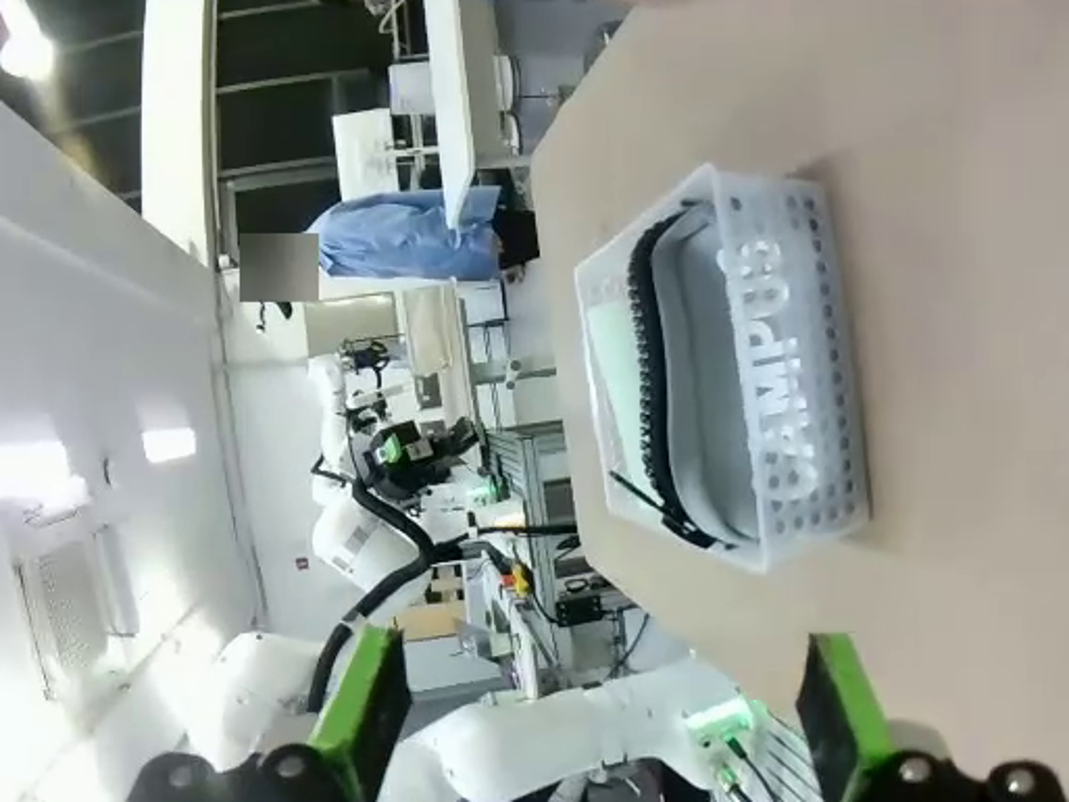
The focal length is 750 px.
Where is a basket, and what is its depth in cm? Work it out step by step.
Pixel: (797, 390)
Edge pixels: (696, 170), (747, 565)
Size in the image = sqrt((747 - 696)^2 + (565 - 170)^2) = 398 px
Physical size ≈ 21.0 cm
Depth = focal length * physical size / size in the image = 750 * 21.0 / 398 = 39.6 cm
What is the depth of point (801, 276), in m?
0.382
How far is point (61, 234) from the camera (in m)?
2.851
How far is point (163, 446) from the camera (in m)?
4.041
